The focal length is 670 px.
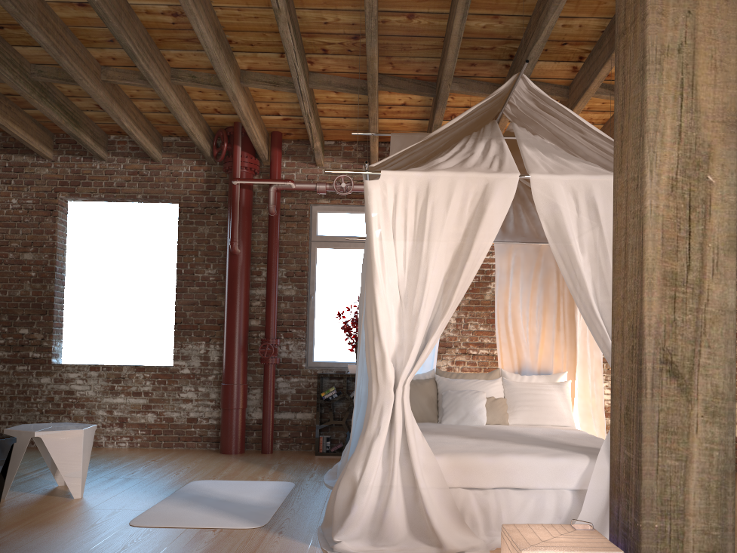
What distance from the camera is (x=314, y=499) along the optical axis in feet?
15.5

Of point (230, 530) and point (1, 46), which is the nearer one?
point (230, 530)

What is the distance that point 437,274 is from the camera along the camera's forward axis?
12.2 ft

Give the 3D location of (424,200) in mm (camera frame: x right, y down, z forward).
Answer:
(311, -424, 3758)

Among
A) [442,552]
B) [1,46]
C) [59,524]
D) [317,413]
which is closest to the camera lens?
[442,552]

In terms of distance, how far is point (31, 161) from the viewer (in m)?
7.47

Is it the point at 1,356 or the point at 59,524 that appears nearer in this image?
the point at 59,524

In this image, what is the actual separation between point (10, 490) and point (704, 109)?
16.8ft

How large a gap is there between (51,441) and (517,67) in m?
4.42

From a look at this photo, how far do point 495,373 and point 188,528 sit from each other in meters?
2.98

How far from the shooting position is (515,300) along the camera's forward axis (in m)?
5.90

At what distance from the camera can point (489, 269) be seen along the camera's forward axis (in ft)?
23.8

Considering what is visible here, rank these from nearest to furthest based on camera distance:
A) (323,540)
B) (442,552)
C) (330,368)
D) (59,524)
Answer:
(442,552) → (323,540) → (59,524) → (330,368)

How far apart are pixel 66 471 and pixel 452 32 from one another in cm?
404

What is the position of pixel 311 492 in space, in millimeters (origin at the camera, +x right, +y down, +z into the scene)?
(-432, 1644, 4984)

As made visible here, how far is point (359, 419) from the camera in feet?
17.6

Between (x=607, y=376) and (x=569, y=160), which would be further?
(x=607, y=376)

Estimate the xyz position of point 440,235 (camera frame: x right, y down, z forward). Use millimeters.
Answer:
(402, -229, 3717)

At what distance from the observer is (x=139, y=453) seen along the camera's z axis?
6.73m

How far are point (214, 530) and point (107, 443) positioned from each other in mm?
3734

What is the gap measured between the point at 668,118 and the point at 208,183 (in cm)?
600

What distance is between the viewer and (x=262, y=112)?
22.1 feet

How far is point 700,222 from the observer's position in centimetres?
201
